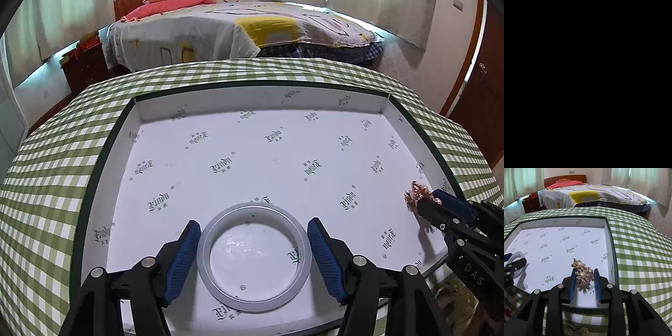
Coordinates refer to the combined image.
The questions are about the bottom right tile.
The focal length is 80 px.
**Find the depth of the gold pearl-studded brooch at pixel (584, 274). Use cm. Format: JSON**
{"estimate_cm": 11.4}

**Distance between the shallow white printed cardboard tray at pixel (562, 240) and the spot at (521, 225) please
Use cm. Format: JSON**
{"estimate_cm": 22.3}

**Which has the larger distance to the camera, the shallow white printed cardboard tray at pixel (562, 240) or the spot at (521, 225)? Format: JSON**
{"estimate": "spot at (521, 225)"}

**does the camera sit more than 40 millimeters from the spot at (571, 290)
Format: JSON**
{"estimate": true}

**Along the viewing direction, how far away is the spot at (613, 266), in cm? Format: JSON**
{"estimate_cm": 11.7}

